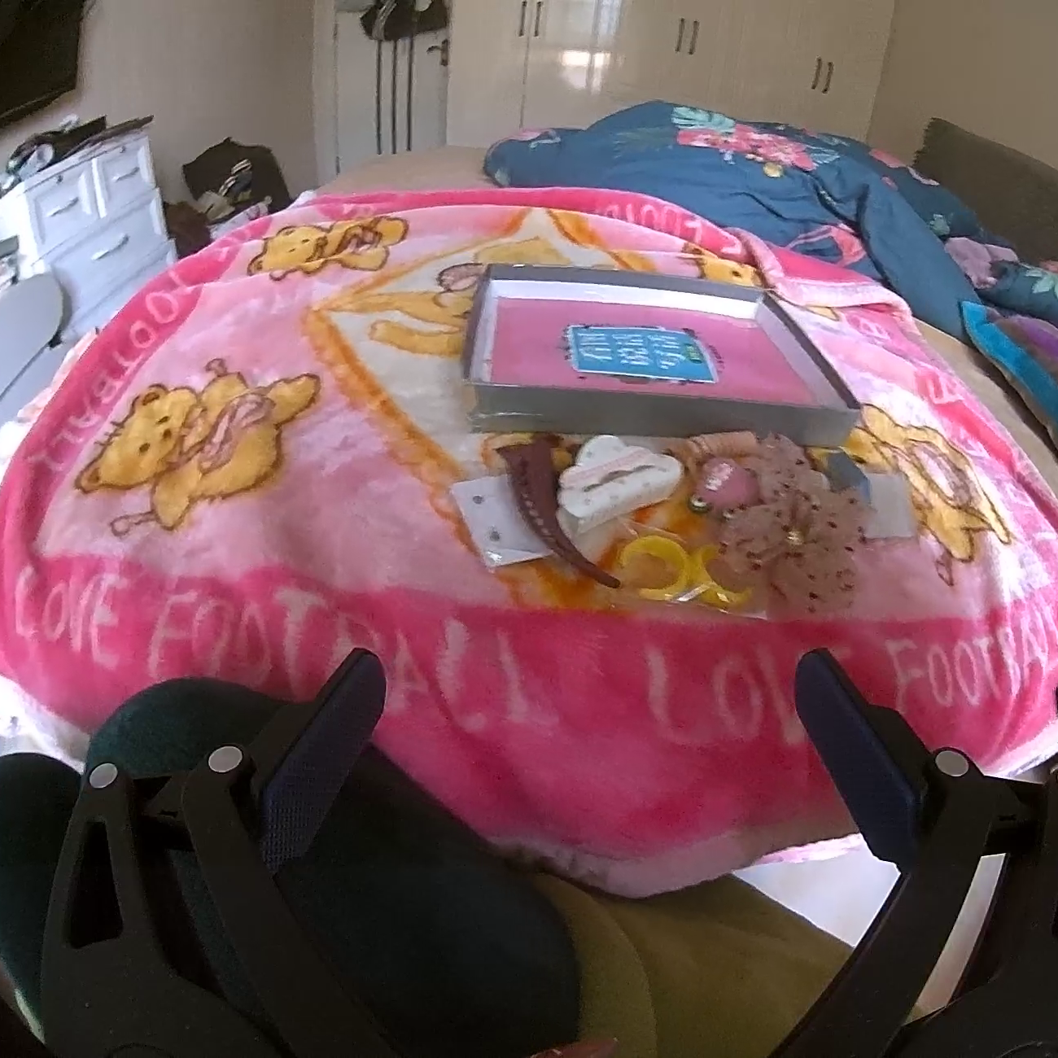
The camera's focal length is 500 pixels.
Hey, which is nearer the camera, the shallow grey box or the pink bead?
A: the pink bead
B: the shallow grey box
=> A
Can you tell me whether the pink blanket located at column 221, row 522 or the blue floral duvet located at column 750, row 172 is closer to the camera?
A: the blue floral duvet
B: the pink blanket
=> B
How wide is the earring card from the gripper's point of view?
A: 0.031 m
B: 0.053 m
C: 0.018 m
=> A
